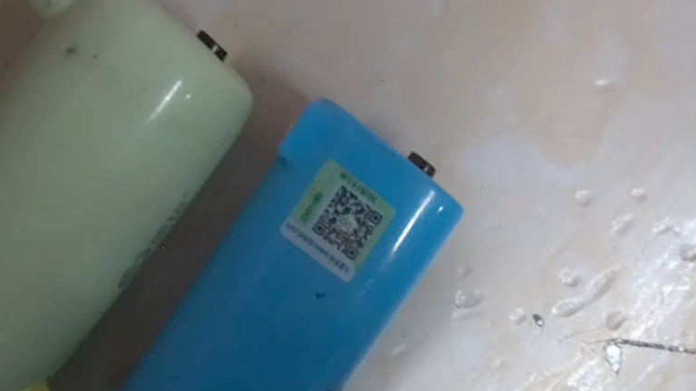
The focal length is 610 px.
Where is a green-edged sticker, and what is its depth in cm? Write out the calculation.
Position in the image: (339, 218)
Opposite edges: (313, 257), (363, 184)
Apparent span = √((363 − 313)² + (257 − 184)²) = 88 px
Real span ≈ 1.5 cm
Distance = focal length × real span / apparent span = 610 × 1.5 / 88 = 10.4 cm
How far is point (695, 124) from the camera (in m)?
0.142
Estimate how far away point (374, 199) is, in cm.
10.7
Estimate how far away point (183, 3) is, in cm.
12.8
